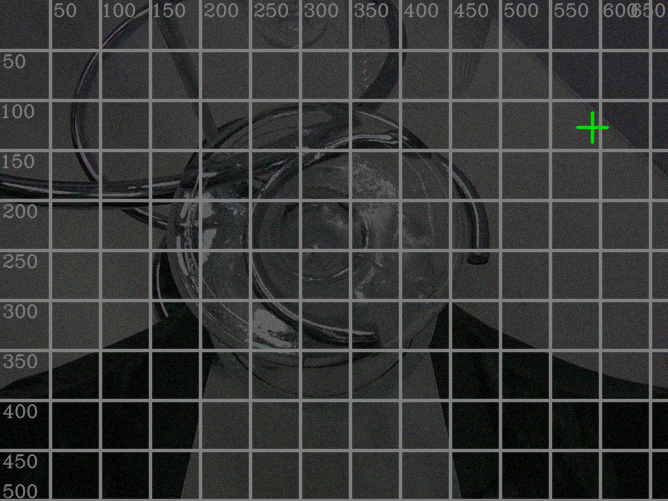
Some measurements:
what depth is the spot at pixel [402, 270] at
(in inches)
3.1
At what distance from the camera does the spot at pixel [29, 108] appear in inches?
15.1
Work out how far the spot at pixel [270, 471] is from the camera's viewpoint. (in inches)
10.7
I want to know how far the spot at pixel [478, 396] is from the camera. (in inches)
3.8
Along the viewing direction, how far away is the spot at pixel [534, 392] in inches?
2.7
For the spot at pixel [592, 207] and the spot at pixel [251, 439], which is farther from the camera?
spot at pixel [592, 207]
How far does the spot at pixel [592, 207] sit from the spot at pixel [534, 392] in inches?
13.5
